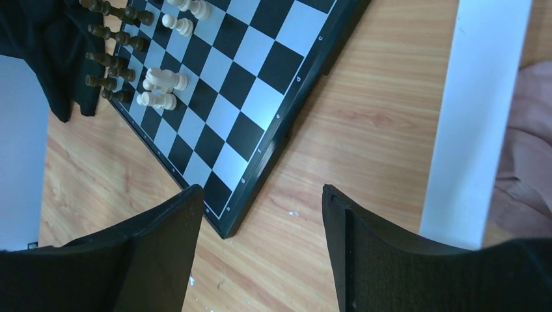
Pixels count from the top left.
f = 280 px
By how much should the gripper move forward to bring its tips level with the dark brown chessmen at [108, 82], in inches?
About 8 in, forward only.
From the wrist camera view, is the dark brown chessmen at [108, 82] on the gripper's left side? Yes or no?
yes
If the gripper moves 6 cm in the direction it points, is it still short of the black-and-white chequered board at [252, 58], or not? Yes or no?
yes
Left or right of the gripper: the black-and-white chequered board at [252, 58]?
left
